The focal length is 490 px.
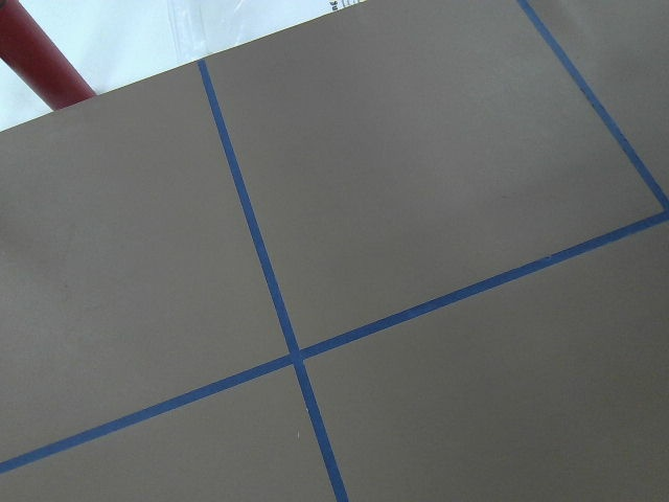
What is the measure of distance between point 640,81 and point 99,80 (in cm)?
72.9

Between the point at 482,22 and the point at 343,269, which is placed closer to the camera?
the point at 343,269

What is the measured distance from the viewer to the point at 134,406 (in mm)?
468

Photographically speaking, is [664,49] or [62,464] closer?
[62,464]

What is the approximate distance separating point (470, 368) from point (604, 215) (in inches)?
8.22

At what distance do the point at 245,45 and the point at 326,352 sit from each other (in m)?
0.402

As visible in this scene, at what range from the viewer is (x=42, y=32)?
63.8 centimetres

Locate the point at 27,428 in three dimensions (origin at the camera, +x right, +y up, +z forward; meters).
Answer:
(-0.299, -0.170, 0.471)

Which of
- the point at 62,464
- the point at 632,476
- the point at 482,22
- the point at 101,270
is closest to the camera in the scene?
the point at 632,476

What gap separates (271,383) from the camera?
46.4cm

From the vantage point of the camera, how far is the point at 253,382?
466 millimetres

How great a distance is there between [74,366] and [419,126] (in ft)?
1.458

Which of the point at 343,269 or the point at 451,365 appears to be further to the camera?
the point at 343,269

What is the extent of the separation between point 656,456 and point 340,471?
0.270m

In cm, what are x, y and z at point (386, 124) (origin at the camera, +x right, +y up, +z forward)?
(5.8, 14.7, 55.3)

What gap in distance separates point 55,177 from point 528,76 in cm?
56.3

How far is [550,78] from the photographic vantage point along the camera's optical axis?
55.4 centimetres

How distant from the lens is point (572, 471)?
1.351 ft

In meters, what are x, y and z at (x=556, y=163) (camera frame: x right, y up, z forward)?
(0.235, 0.096, 0.515)

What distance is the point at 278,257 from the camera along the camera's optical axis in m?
0.509

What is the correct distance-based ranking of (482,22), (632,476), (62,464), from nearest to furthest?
(632,476) < (62,464) < (482,22)

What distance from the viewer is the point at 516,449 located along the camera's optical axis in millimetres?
422

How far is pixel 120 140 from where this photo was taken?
0.582 metres
